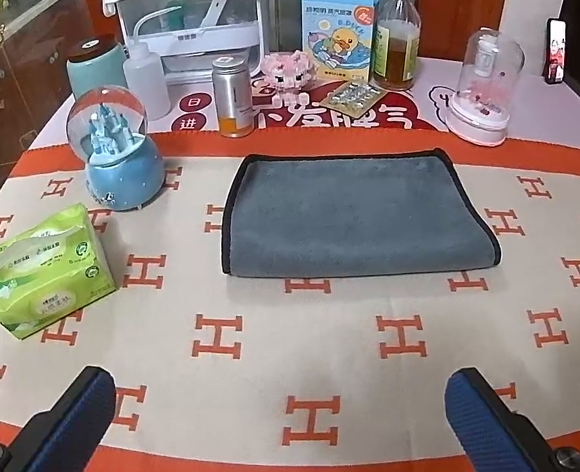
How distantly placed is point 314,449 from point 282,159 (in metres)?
0.347

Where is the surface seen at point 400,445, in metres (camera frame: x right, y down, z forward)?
(0.093, 0.173, 0.287)

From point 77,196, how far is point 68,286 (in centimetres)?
19.6

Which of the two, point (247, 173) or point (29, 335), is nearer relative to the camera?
point (29, 335)

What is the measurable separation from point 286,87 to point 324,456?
0.511 meters

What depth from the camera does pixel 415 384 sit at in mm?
323

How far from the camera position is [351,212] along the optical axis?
0.442 meters

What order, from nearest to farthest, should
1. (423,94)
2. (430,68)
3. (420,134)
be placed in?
(420,134) < (423,94) < (430,68)

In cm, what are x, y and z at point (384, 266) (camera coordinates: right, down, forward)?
(9.5, 3.0, 38.7)

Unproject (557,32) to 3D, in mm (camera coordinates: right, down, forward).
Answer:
(608, -471, 658)

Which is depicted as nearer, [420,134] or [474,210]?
[474,210]

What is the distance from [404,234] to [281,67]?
328 millimetres

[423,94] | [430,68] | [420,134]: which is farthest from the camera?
[430,68]

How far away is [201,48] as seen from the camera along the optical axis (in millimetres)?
605

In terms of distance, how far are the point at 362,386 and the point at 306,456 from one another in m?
0.079

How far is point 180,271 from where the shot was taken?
406 mm

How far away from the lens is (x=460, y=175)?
0.503 meters

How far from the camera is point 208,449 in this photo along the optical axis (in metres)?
0.288

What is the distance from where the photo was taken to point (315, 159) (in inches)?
19.94

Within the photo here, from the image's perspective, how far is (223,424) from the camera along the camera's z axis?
302 millimetres

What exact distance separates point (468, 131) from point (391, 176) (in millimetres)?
177

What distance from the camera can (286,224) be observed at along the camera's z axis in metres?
0.429

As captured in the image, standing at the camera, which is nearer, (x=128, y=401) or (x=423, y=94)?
(x=128, y=401)
